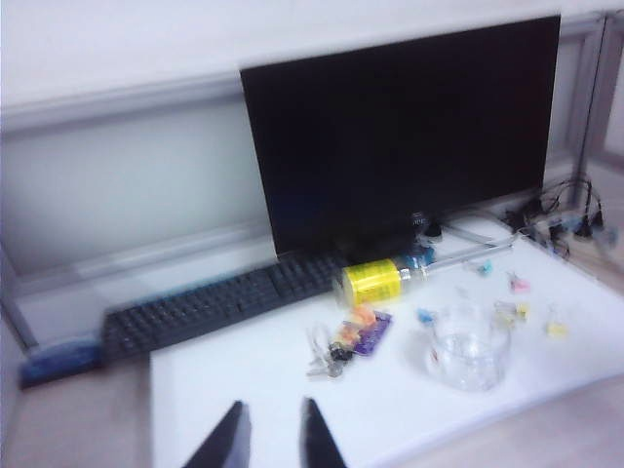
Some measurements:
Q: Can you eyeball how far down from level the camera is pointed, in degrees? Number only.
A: 30
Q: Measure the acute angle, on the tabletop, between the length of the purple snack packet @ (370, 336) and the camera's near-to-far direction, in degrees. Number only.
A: 33
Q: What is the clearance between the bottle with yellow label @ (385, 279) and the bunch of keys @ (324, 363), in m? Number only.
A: 0.05
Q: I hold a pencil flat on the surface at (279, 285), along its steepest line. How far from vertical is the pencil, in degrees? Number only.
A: 89
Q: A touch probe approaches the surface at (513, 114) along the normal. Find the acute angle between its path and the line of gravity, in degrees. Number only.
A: 88
